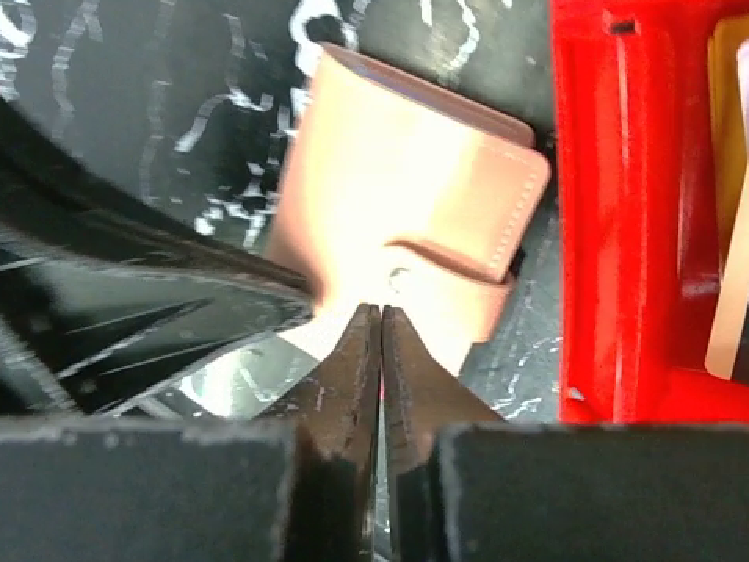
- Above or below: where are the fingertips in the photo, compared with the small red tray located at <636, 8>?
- below
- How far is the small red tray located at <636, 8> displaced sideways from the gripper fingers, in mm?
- 47 millimeters to the right
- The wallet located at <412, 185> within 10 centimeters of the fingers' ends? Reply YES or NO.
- YES
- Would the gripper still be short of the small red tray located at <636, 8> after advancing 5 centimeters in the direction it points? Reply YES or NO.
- NO
